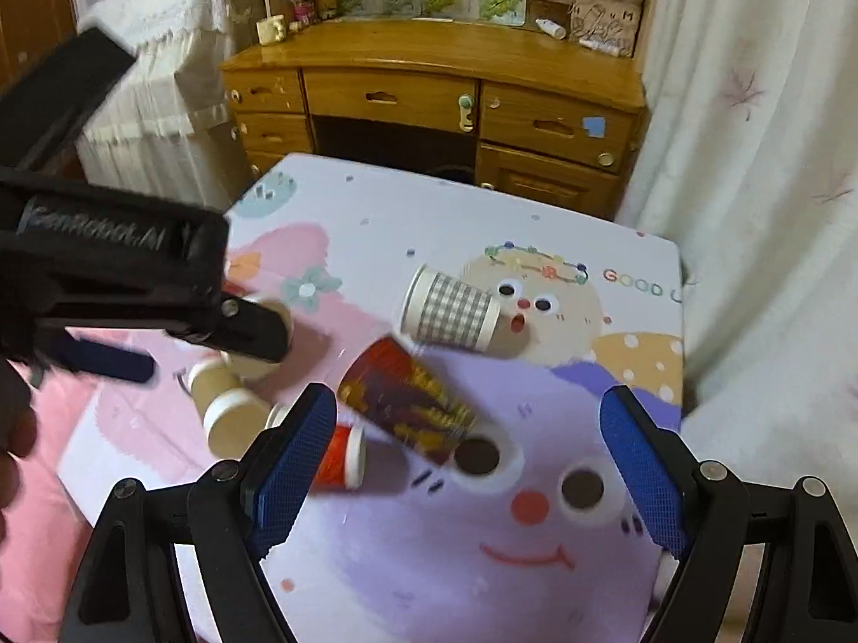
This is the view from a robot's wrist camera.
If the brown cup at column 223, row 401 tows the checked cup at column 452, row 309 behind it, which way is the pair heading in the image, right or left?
left
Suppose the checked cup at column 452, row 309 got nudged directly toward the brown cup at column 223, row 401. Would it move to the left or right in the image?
left
